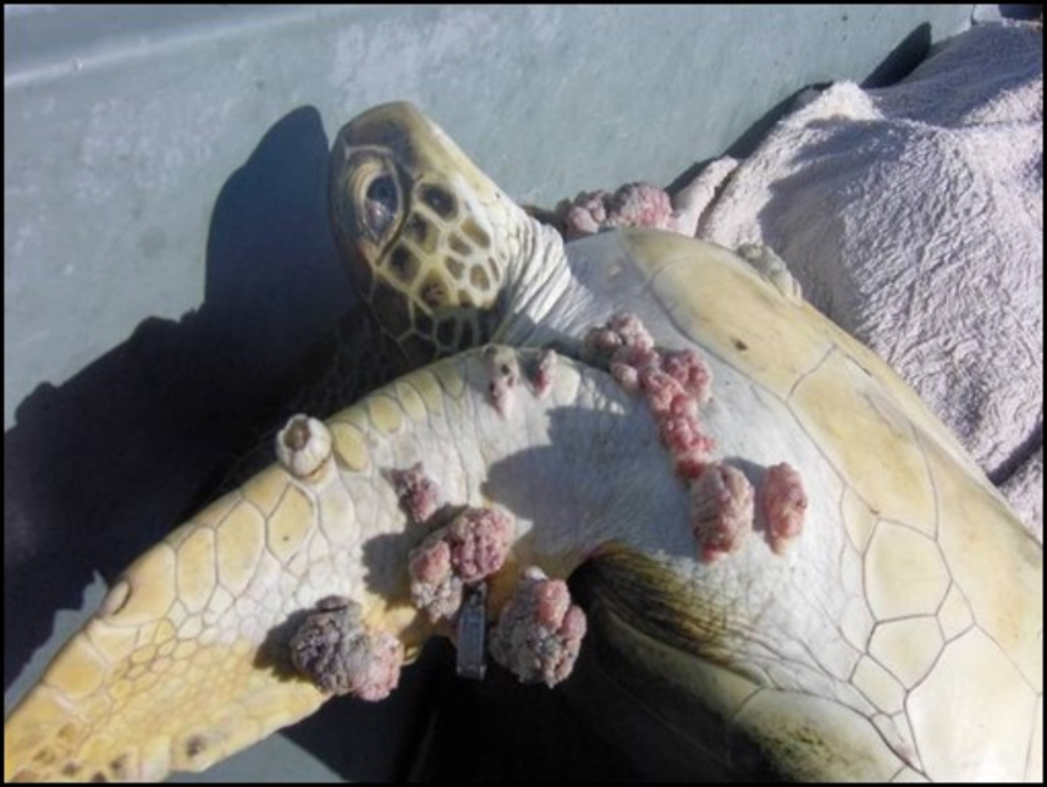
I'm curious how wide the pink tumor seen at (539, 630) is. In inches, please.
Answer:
roughly 1.2in
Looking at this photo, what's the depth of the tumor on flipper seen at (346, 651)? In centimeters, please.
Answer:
roughly 50.1cm
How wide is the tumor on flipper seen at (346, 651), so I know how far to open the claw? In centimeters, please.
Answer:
roughly 2.6cm
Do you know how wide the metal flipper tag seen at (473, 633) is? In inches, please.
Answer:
roughly 0.3in
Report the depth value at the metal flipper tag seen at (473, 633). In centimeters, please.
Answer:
roughly 52.4cm
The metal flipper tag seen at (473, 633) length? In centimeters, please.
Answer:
roughly 2.7cm
